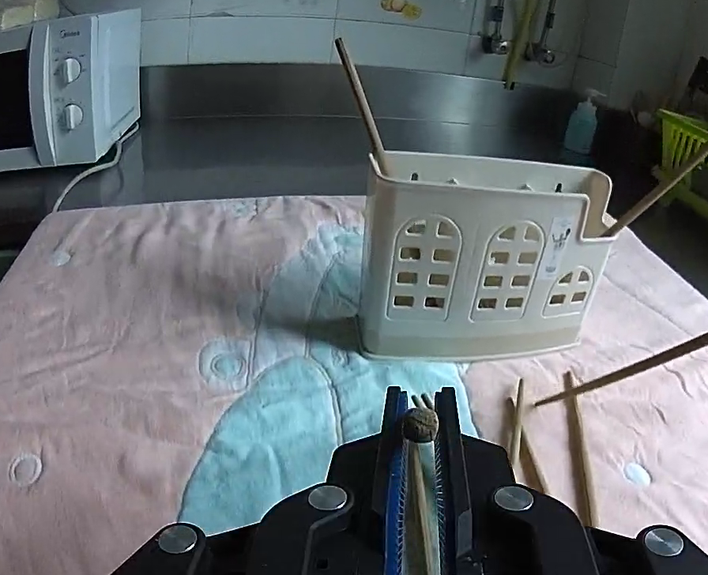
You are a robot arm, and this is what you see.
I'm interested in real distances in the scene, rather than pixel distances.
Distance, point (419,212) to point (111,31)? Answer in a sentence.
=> They're about 694mm apart.
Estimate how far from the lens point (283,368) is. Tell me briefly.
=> 350mm.
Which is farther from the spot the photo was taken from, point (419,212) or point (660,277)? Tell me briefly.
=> Probably point (660,277).
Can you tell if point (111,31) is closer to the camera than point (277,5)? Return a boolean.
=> True
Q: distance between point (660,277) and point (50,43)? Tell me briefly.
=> approx 923mm
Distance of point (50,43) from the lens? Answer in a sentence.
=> I'd estimate 573mm.
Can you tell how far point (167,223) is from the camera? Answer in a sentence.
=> I'd estimate 528mm.
